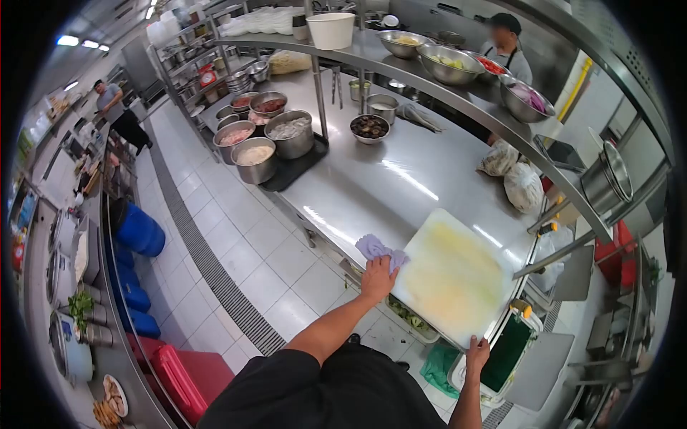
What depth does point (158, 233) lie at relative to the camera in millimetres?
1505

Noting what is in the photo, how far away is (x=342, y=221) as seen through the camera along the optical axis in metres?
0.771

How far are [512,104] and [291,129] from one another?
771 mm

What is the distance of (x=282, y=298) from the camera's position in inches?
57.45

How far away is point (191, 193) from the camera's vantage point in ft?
6.434

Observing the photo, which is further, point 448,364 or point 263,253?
point 263,253

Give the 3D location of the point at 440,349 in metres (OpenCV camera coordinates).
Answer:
(0.426, 0.571, 0.799)

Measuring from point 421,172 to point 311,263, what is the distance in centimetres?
102.7

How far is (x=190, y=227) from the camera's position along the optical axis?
1790mm

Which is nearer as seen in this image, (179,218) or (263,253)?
(263,253)

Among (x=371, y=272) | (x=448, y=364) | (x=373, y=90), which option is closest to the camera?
(x=371, y=272)

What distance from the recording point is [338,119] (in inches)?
40.17

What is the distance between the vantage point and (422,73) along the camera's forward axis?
0.418 metres

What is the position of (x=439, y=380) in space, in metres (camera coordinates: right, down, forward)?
(0.428, 0.719, 0.739)

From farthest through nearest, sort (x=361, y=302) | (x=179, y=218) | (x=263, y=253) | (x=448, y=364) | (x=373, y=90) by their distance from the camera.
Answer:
(x=179, y=218), (x=263, y=253), (x=373, y=90), (x=448, y=364), (x=361, y=302)

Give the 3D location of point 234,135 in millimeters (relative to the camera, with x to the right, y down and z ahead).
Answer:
(-523, -410, 895)

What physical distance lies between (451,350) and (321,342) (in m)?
0.685

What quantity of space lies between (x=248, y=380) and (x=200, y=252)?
6.049 feet

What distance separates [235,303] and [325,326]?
1333 millimetres

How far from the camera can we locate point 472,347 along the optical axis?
0.500 meters

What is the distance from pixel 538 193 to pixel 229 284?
2041 mm

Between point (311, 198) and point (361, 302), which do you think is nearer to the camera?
point (361, 302)

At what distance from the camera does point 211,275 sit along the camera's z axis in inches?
59.94
